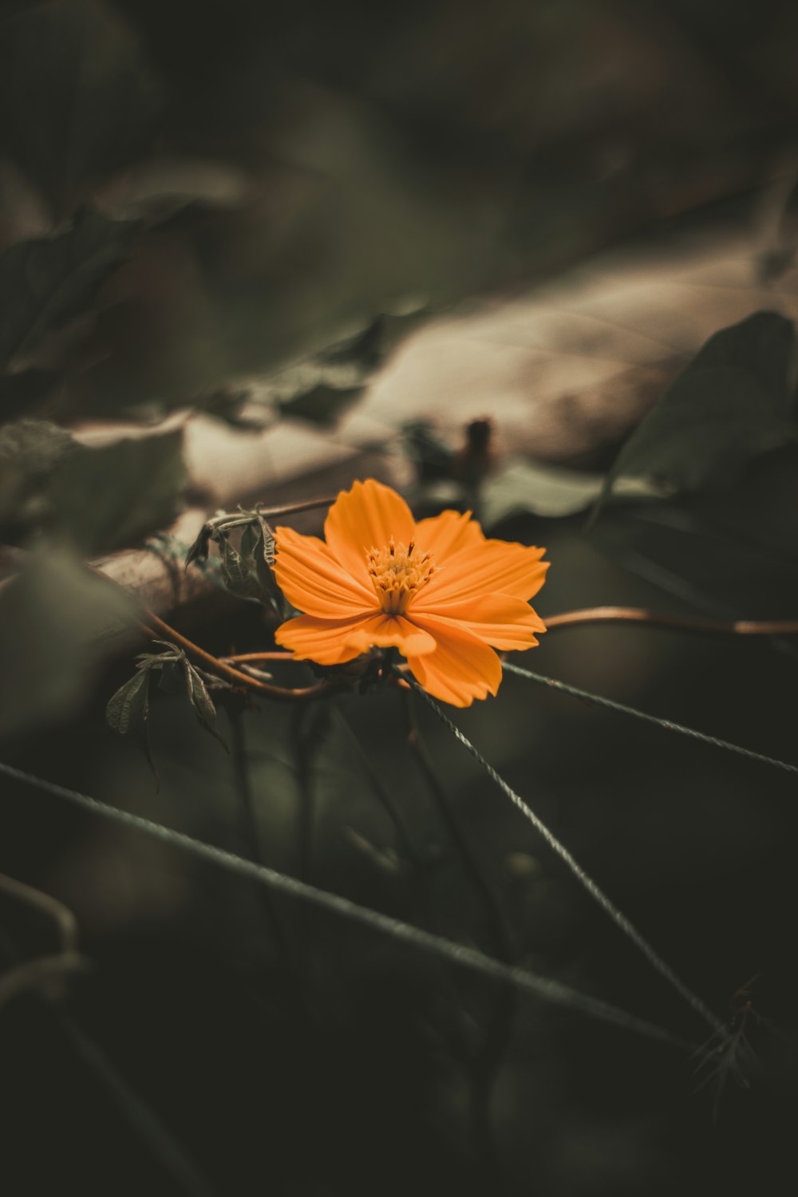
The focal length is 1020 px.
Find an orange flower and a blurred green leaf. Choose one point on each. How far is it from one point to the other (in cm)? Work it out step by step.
Orange flower: at (408, 591), depth ~ 20.0 cm
Blurred green leaf: at (337, 373), depth ~ 28.2 cm
Offset across the image ~ 6.4 cm
Depth offset = 28.2 - 20.0 = 8.2 cm
Distance = sqrt(offset across the image**2 + depth offset**2) = sqrt(6.4**2 + 8.2**2) = 10.4 cm
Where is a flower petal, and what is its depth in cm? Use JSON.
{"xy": [351, 637], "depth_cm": 18.1}
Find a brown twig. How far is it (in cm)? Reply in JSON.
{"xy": [215, 663], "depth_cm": 19.1}
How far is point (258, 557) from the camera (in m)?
0.192
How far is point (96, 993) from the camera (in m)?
0.301
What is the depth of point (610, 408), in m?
0.354
